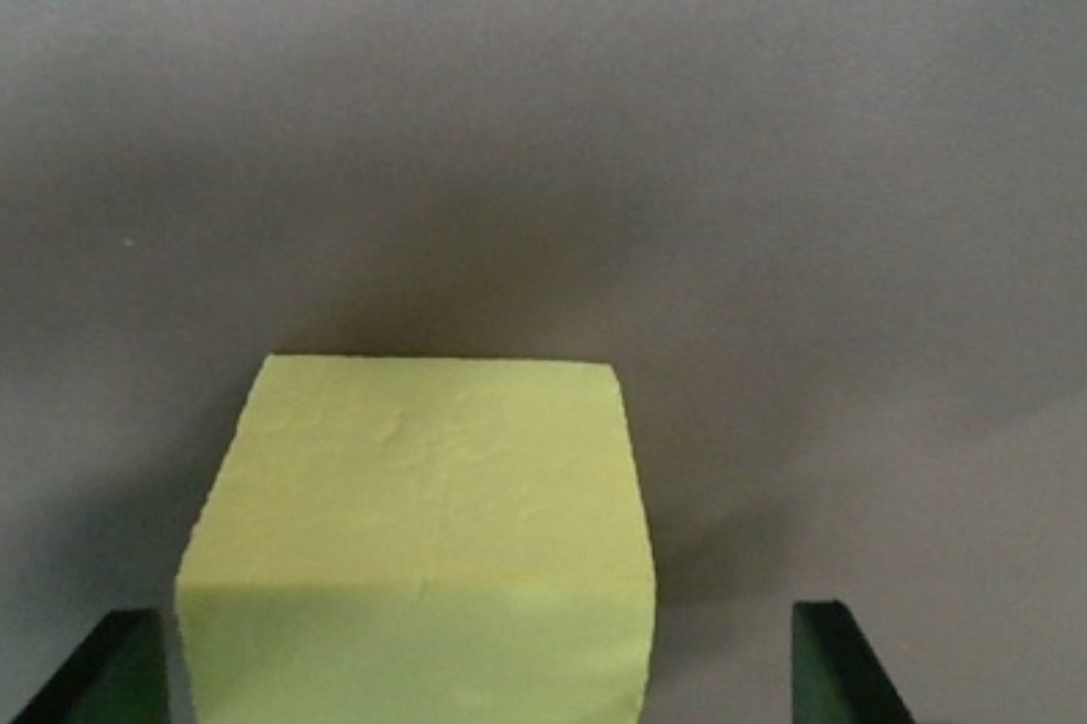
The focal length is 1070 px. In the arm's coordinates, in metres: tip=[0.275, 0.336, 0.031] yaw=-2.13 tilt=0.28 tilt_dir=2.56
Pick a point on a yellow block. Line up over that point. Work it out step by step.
Yellow block: pixel (419, 576)
Where the gripper would land: (480, 617)
Offset right in the picture ≈ -0.005 m
Offset up in the picture ≈ 0.029 m
Picture right, in the arm's axes = (cos(yaw), sin(yaw)) = (cos(-2.13), sin(-2.13)) = (-0.531, -0.848)
Picture up, in the arm's axes = (-sin(yaw), cos(yaw)) = (0.848, -0.531)
Move = offset right · picture right + offset up · picture up = -0.005 · (-0.531, -0.848) + 0.029 · (0.848, -0.531) = (0.027, -0.011) m
New position = tip + move = (0.275, 0.336) + (0.027, -0.011) = (0.302, 0.325) m
Distance to move = √(0.027² + (-0.011)²) = 0.029 m
Lined up before moving (within 0.02 m)? 0.029 ≥ 0.02, so no
